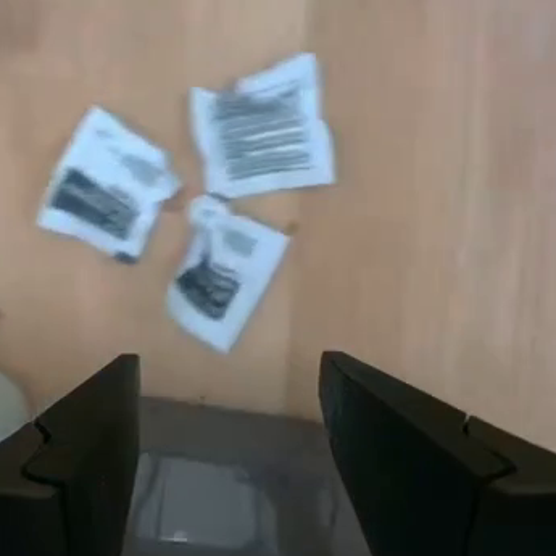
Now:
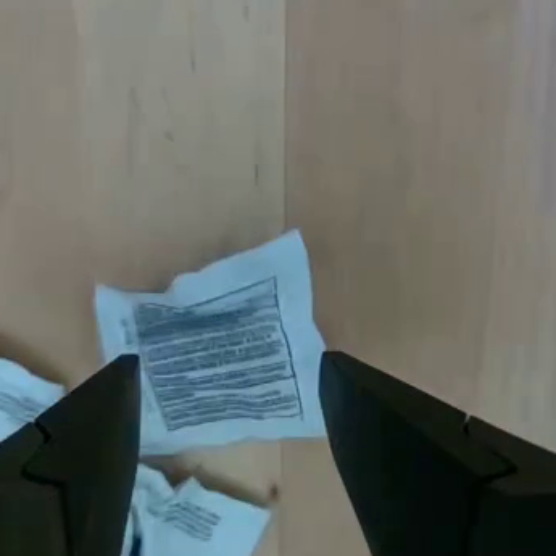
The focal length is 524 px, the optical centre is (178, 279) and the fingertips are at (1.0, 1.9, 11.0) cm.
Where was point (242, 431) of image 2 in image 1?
[275, 183]
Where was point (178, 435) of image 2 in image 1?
[235, 185]
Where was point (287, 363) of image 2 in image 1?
[305, 132]
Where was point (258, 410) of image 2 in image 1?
[286, 163]
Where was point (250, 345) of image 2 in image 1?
[282, 121]
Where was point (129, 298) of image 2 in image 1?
[210, 96]
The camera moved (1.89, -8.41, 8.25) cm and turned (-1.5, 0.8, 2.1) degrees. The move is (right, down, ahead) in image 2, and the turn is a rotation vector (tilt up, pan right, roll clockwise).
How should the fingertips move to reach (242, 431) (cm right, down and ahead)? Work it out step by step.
Match in image 1: (275, 183)
Lens distortion: small
Without the rotation = (275, 183) rotated by (1.5, -0.8, -2.1) degrees = (264, 166)
Parallax in y = 166 - 431 = -265 px
Pixels from centre = 166 - 279 = -113 px
Depth = (focal length * move down - pixels from centre * move ahead) / parallax = (524 * (-8.41) - (-113) * 8.25) / (-265) = (-4406.84 - (-932.25)) / (-265) = -3474.59 / (-265) = 13.1 cm
Right of the camera = (x - centre x) * depth / focal length = (242 - 178) * 13.1 / 524 = 1.6 cm
Down from the camera = (y - centre y) * depth / focal length = (431 - 279) * 13.1 / 524 = 3.8 cm
Offset = (right, down, depth) - fingertips = (1.6, 3.8, 13.1) - (1.0, 1.9, 11.0) = (0.6, 1.9, 2.1) cm
Is that point where the fingertips would close? no
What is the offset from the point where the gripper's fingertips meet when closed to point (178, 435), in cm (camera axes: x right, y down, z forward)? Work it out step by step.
Match in image 1: (235, 185)
Lens distortion: small
Without the rotation = (235, 185) rotated by (1.5, -0.8, -2.1) degrees = (224, 169)
Parallax in y = 169 - 435 = -266 px
Pixels from centre = 169 - 279 = -110 px
Depth = (focal length * move down - pixels from centre * move ahead) / parallax = (524 * (-8.41) - (-110) * 8.25) / (-266) = (-4406.84 - (-907.5)) / (-266) = -3499.34 / (-266) = 13.2 cm
Right of the camera = (x - centre x) * depth / focal length = (178 - 178) * 13.2 / 524 = 0.0 cm
Down from the camera = (y - centre y) * depth / focal length = (435 - 279) * 13.2 / 524 = 3.9 cm
Offset = (right, down, depth) - fingertips = (0.0, 3.9, 13.2) - (1.0, 1.9, 11.0) = (-1.0, 2.0, 2.2) cm
Is that point where the fingertips would close? no
